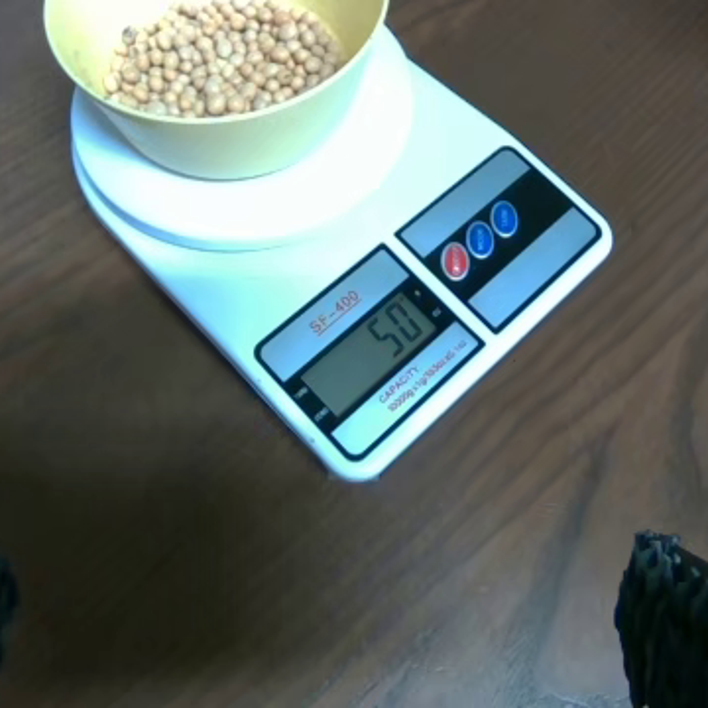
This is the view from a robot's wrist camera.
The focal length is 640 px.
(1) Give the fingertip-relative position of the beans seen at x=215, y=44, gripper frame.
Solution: left by 1.7 in, up by 2.8 in and forward by 8.4 in
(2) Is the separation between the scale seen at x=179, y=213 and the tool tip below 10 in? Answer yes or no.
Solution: yes
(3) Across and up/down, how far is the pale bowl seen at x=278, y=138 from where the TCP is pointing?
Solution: left by 0.5 in and up by 1.7 in
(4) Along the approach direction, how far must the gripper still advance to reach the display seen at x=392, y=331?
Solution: 5.7 in
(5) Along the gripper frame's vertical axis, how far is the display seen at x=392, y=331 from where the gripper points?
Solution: down by 0.9 in
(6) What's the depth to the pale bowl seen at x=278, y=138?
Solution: 8.4 in
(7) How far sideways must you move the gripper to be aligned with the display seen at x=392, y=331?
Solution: right by 1.0 in
